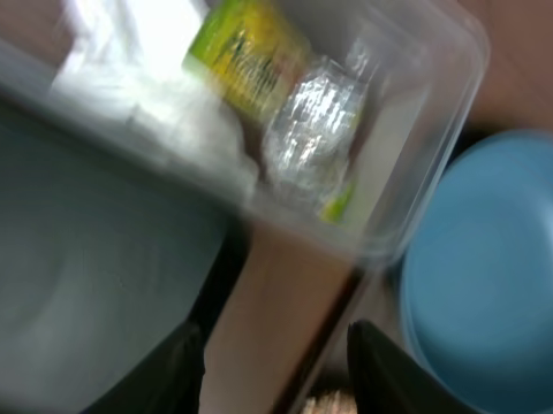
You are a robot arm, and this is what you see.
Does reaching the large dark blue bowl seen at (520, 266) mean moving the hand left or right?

From what I can see, right.

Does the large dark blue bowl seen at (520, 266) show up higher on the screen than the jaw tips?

Yes.

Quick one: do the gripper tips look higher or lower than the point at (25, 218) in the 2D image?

The gripper tips are lower in the 2D image.

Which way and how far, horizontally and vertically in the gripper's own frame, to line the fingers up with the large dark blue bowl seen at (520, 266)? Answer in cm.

You'd move 20.6 centimeters to the right and 10.9 centimeters down.

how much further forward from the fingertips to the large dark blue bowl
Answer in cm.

18.8 centimeters ahead.

